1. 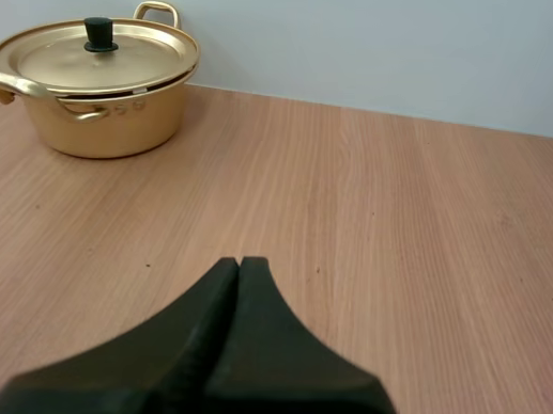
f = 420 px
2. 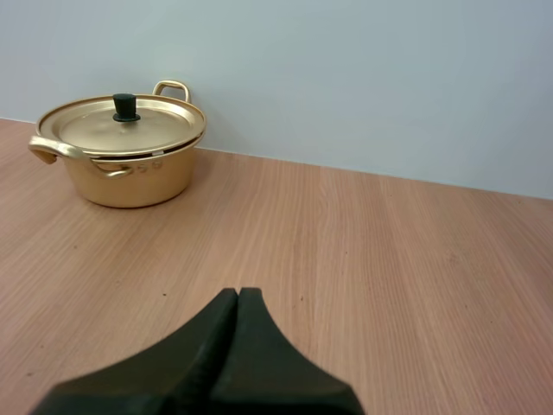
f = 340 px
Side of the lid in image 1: left.
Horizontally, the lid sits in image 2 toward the left.
